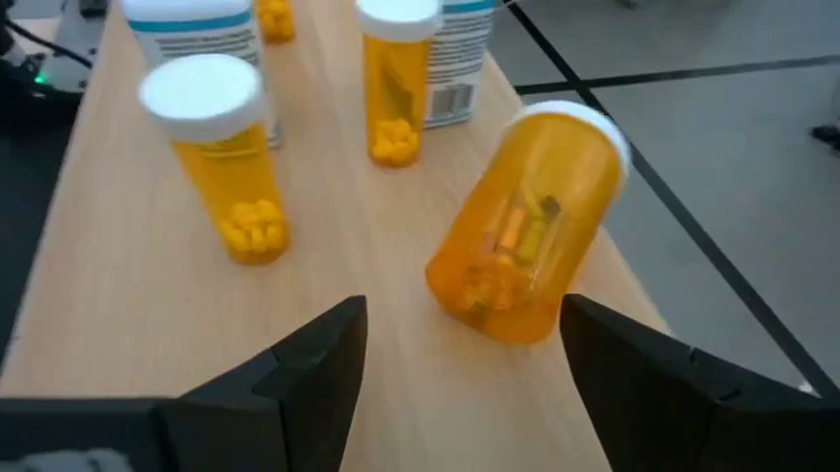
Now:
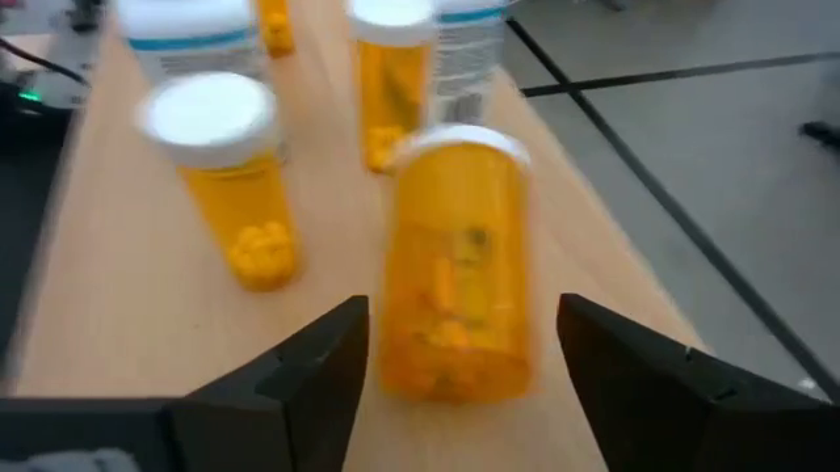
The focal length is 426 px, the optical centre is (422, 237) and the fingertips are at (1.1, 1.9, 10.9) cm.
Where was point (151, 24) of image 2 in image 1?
[150, 6]
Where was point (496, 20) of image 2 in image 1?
[490, 10]
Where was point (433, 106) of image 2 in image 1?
[428, 97]
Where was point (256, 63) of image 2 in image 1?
[255, 49]
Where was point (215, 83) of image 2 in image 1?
[207, 62]
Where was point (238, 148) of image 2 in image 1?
[228, 123]
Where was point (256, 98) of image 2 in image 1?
[246, 82]
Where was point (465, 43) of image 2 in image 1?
[458, 34]
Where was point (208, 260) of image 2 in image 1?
[201, 234]
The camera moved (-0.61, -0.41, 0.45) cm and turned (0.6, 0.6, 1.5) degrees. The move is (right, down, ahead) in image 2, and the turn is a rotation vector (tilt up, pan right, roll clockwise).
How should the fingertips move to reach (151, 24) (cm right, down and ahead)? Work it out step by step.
In image 1: (150, 6)
Lens distortion: small
With the camera's turn undone = (150, 6) rotated by (-0.6, -0.6, -1.5) degrees = (139, 17)
Disparity in x = 139 − 151 = -12 px
Pixels from centre = 139 − 422 = -283 px
Depth = (focal length × move right − pixels from centre × move ahead) ÷ disparity = (426 × (-0.61) − (-283) × 0.45) ÷ (-12) = (-259.86 − (-127.35)) ÷ (-12) = -132.51 ÷ (-12) = 11.0 cm
Right of the camera = (x − centre x) × depth ÷ focal length = (151 − 422) × 11.0 ÷ 426 = -7.0 cm
Down from the camera = (y − centre y) × depth ÷ focal length = (24 − 237) × 11.0 ÷ 426 = -5.5 cm
Offset = (right, down, depth) − fingertips = (-7.0, -5.5, 11.0) − (1.1, 1.9, 10.9) = (-8.1, -7.4, 0.1) cm
Between the fingers? no
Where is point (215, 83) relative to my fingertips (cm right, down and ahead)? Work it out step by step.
In image 1: (207, 62)
Lens distortion: small, but the parallax is too slight for a reliable depth
Estimated depth ≈ 9.7 cm
Right of the camera = (x − centre x) × depth ÷ focal length = (215 − 422) × 9.7 ÷ 426 = -4.7 cm
Down from the camera = (y − centre y) × depth ÷ focal length = (83 − 237) × 9.7 ÷ 426 = -3.5 cm
Offset = (right, down, depth) − fingertips = (-4.7, -3.5, 9.7) − (1.1, 1.9, 10.9) = (-5.8, -5.4, -1.2) cm
Between the fingers? no
